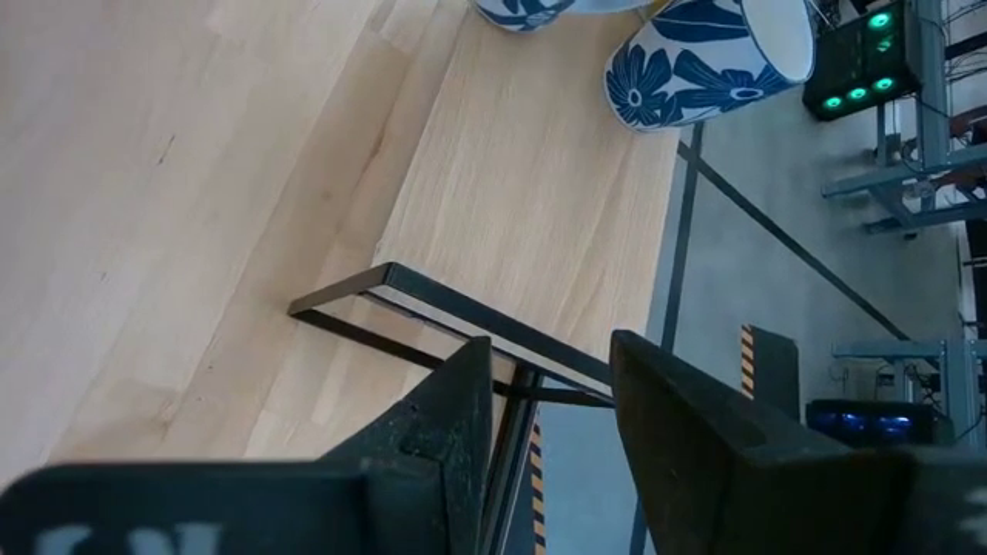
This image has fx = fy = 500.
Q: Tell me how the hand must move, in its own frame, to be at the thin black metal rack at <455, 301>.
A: left: 0.027 meters; down: 0.036 meters; forward: 0.113 meters
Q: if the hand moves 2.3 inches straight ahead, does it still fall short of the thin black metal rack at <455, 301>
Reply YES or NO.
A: YES
